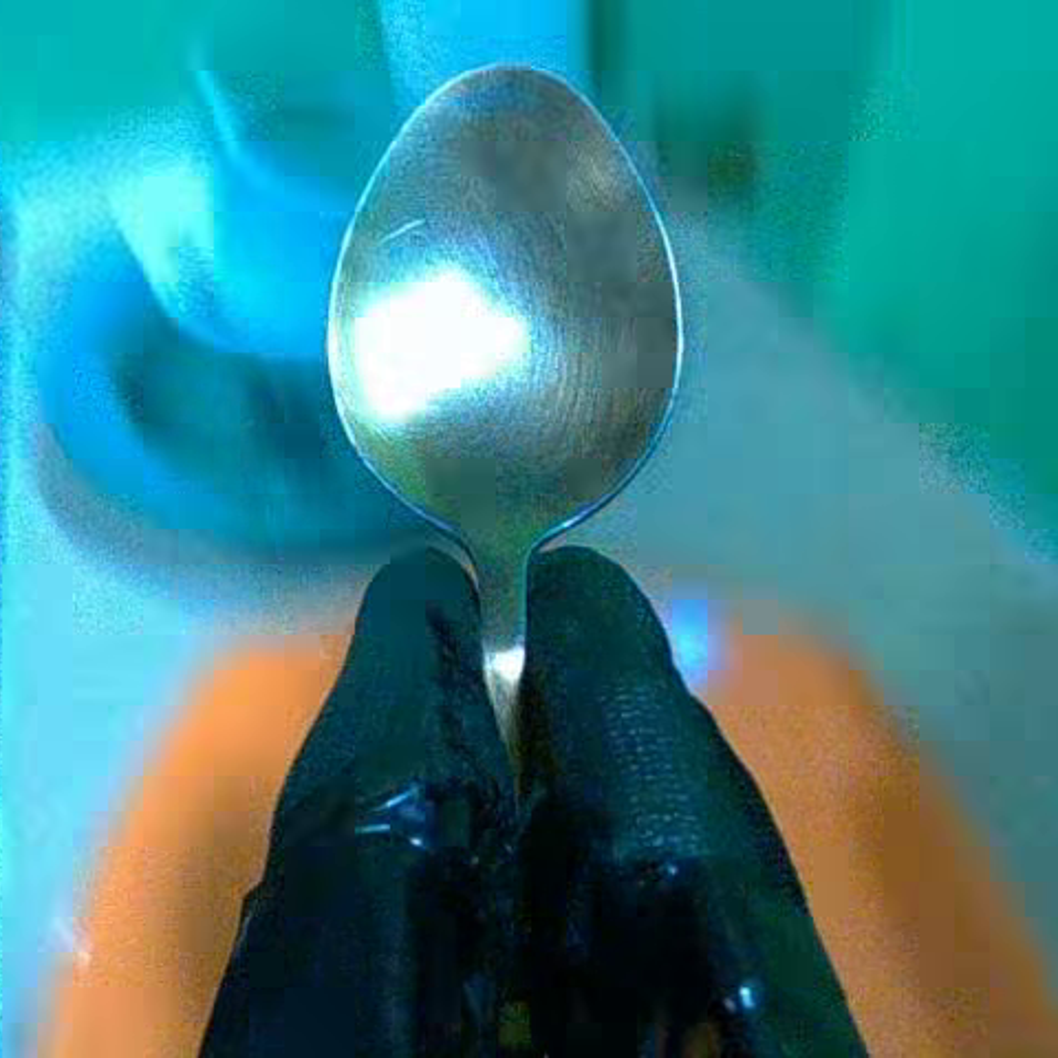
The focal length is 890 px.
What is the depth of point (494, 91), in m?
0.110
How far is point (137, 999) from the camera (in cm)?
19.5
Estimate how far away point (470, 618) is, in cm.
8.0
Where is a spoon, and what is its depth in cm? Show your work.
Position in the image: (505, 307)
Endpoints: (330, 329), (639, 464)
Apparent size = sqrt((639 - 330)**2 + (464 - 329)**2) = 337 px
True size ~ 4.3 cm
Depth = focal length * true size / apparent size = 890 * 4.3 / 337 = 11.4 cm
